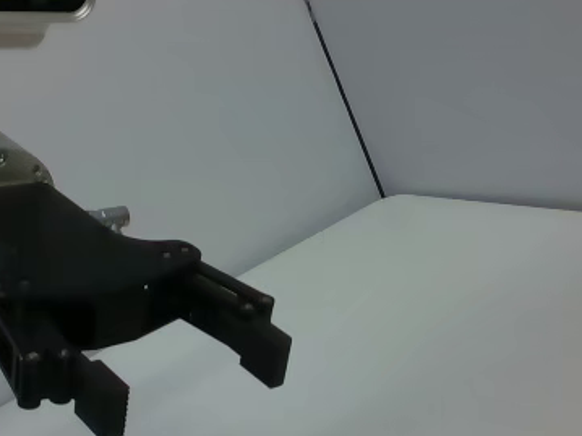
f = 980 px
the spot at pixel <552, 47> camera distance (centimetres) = 70.1
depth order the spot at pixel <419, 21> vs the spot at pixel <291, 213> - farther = spot at pixel <291, 213>
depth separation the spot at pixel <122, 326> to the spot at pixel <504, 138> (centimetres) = 43.0
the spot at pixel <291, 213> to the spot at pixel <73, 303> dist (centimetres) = 61.7
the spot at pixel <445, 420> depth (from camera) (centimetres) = 53.9
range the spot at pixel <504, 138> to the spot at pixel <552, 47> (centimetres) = 10.7
